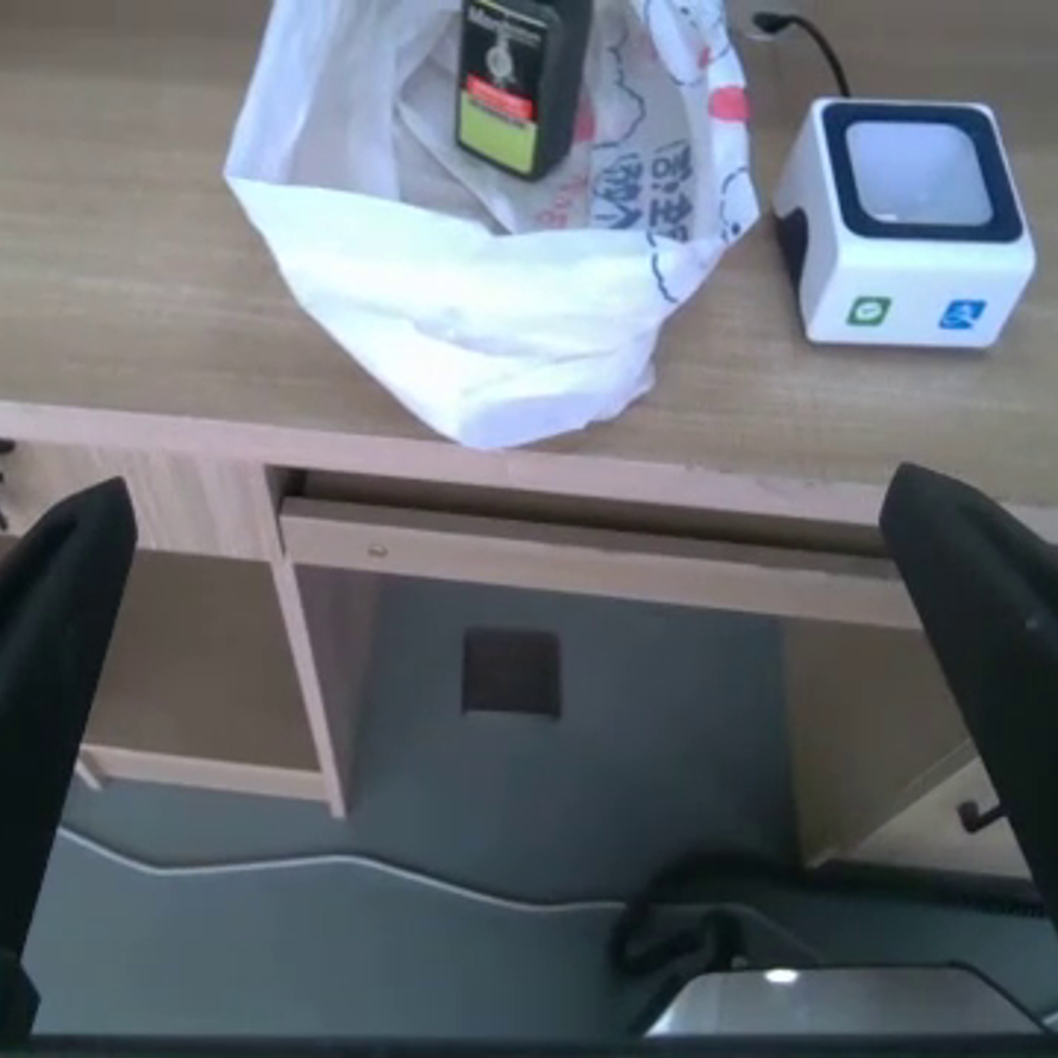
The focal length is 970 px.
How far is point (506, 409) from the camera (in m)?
0.417
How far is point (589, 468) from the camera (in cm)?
43.8
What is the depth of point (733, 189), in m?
0.445
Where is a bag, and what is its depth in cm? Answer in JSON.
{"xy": [474, 239], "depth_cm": 39.4}
